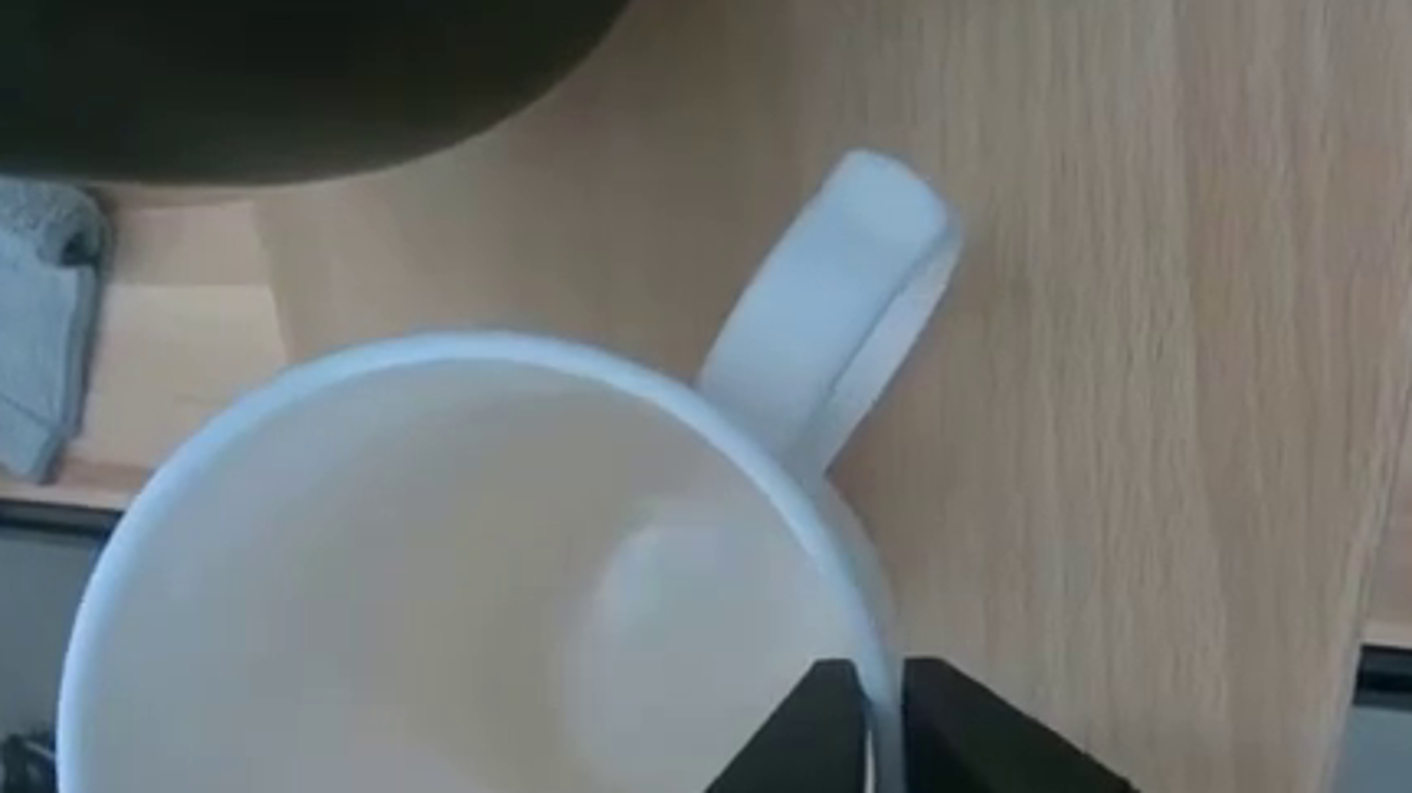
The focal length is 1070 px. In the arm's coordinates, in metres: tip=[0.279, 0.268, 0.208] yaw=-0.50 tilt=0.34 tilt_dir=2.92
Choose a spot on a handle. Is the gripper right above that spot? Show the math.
Handle: at (846, 290)
Going straight down, the gripper lands at: (994, 422)
Offset right in the image ≈ -0.011 m
Offset up in the image ≈ 0.036 m
Image right, in the arm's axes = (cos(yaw), sin(yaw)) = (cos(-0.50), sin(-0.50)) = (0.878, -0.479)
Image up, in the arm's axes = (-sin(yaw), cos(yaw)) = (0.479, 0.878)
Move = offset right × image right + offset up × image up = -0.011 × (0.878, -0.479) + 0.036 × (0.479, 0.878) = (0.008, 0.037) m
New position = tip + move = (0.279, 0.268) + (0.008, 0.037) = (0.287, 0.305) m
Distance to move = √(0.008² + 0.037²) = 0.038 m
Lined up (within 0.02 m)? 0.038 ≥ 0.02, so no
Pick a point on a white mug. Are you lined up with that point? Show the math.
White mug: at (483, 578)
Going straight down, the gripper lands at: (994, 422)
Offset right in the image ≈ -0.060 m
Offset up in the image ≈ -0.008 m
Image right, in the arm's axes = (cos(yaw), sin(yaw)) = (cos(-0.50), sin(-0.50)) = (0.878, -0.479)
Image up, in the arm's axes = (-sin(yaw), cos(yaw)) = (0.479, 0.878)
Move = offset right × image right + offset up × image up = -0.060 × (0.878, -0.479) + (-0.008) × (0.479, 0.878) = (-0.057, 0.022) m
New position = tip + move = (0.279, 0.268) + (-0.057, 0.022) = (0.222, 0.290) m
Distance to move = √((-0.057)² + 0.022²) = 0.061 m
Lined up (within 0.02 m)? 0.061 ≥ 0.02, so no
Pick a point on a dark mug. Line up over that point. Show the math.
Dark mug: at (168, 50)
Going straight down, the gripper lands at: (994, 422)
Offset right in the image ≈ -0.057 m
Offset up in the image ≈ 0.060 m
Image right, in the arm's axes = (cos(yaw), sin(yaw)) = (cos(-0.50), sin(-0.50)) = (0.878, -0.479)
Image up, in the arm's axes = (-sin(yaw), cos(yaw)) = (0.479, 0.878)
Move = offset right × image right + offset up × image up = -0.057 × (0.878, -0.479) + 0.060 × (0.479, 0.878) = (-0.021, 0.080) m
New position = tip + move = (0.279, 0.268) + (-0.021, 0.080) = (0.258, 0.348) m
Distance to move = √((-0.021)² + 0.080²) = 0.083 m
Lined up before moving (within 0.02 m)? 0.083 ≥ 0.02, so no
